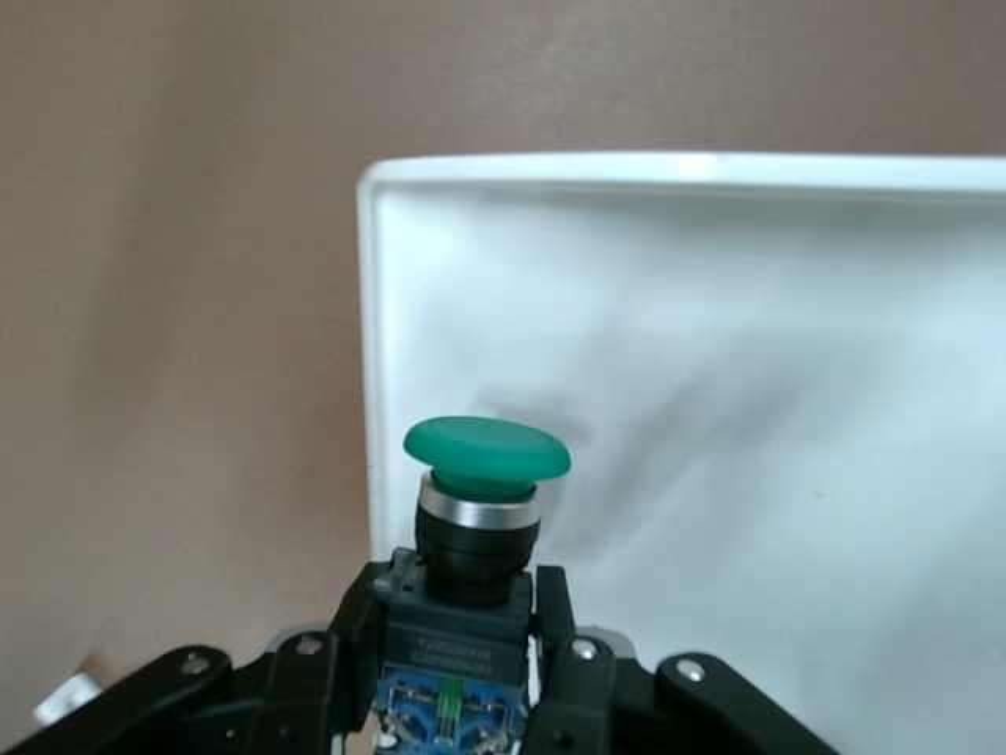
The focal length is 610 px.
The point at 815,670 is 0.039 m above the table.
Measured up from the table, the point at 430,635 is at 0.138 m.
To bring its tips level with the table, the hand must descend 0.109 m.
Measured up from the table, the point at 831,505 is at 0.035 m.
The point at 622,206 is 0.020 m above the table.
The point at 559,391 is 0.027 m above the table.
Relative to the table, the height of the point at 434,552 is 0.130 m.
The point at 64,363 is 0.000 m above the table.
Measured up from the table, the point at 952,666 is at 0.041 m.
